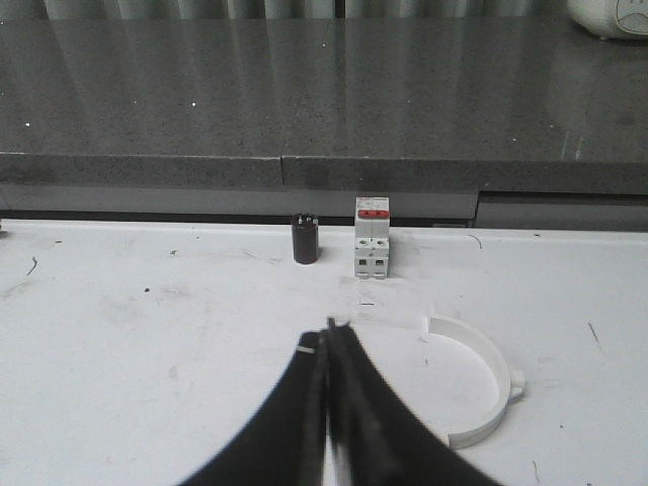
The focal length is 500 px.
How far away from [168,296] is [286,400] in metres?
0.47

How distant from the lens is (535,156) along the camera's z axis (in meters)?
0.54

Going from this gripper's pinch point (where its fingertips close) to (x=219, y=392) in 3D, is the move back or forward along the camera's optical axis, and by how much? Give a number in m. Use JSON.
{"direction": "forward", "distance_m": 0.309}

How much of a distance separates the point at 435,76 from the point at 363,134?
0.729 feet

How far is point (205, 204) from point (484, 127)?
353 millimetres

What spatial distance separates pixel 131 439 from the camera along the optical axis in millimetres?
392

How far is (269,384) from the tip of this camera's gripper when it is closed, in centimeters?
33.3

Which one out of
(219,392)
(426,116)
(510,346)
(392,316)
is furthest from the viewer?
(426,116)

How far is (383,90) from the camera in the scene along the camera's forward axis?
70.9cm

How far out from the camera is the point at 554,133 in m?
0.58

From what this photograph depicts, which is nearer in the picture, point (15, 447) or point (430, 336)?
point (15, 447)

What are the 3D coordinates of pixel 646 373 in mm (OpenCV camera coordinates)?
(277, 121, 428)

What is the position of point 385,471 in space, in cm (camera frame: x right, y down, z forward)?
(0.8, 3.0, 6.3)

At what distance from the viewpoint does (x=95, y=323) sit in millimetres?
492

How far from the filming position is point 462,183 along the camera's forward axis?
1.826 ft

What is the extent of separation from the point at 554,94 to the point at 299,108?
1.126ft

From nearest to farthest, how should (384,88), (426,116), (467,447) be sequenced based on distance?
1. (467,447)
2. (426,116)
3. (384,88)

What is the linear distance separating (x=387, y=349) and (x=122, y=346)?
24.6 centimetres

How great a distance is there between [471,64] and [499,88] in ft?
0.35

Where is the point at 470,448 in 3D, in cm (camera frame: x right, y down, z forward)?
(11.3, 16.4, 38.0)

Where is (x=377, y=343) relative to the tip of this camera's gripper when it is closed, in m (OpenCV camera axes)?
(0.049, 0.072, 0.346)

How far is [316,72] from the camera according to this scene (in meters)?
0.78

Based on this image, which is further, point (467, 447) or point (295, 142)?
point (295, 142)

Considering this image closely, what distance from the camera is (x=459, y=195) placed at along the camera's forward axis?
1.920 feet

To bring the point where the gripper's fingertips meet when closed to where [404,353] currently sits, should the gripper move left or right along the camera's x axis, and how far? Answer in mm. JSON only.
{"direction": "right", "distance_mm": 73}

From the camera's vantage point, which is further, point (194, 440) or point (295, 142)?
point (295, 142)

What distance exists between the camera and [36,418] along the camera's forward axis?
0.41m
